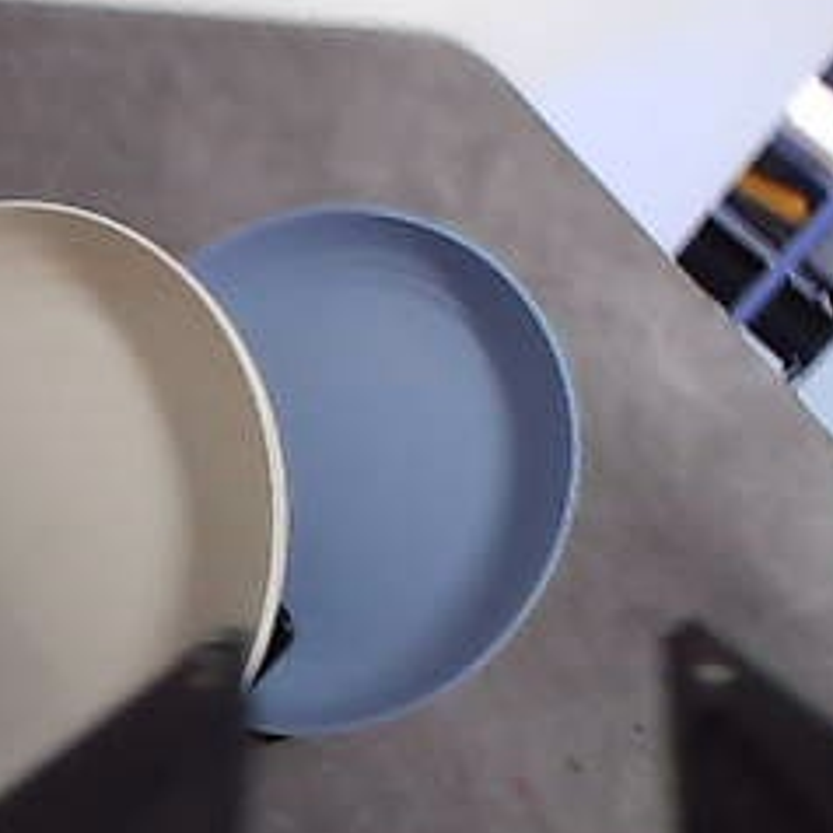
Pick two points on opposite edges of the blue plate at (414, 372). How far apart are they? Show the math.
Real size ≈ 18.2 cm
Edges: (369, 208), (430, 698)
Size in pixels = √((430 - 369)² + (698 - 208)²) = 494 px
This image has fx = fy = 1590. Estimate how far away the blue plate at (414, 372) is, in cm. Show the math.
Distance from the camera = focal length × real size / size in pixels = 1590 × 18.2 / 494 = 58.6 cm
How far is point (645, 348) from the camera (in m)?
0.978
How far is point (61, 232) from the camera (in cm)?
46.8
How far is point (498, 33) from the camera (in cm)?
118.0
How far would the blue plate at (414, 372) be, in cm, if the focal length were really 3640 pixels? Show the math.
Distance from the camera = focal length × real size / size in pixels = 3640 × 18.2 / 494 = 134.1 cm
